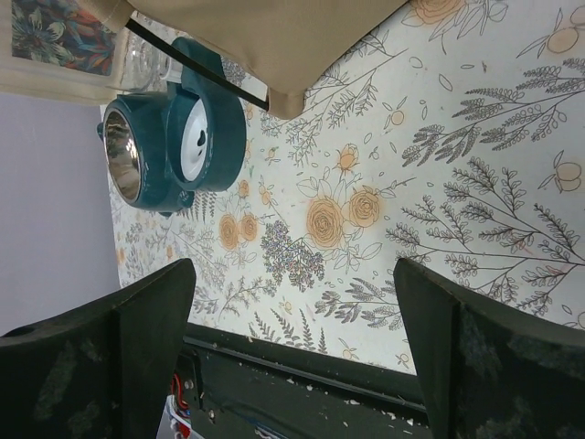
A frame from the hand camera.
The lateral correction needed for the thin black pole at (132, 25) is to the left.
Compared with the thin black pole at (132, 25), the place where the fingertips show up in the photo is lower.
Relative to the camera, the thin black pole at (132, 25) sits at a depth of 19.5 cm.
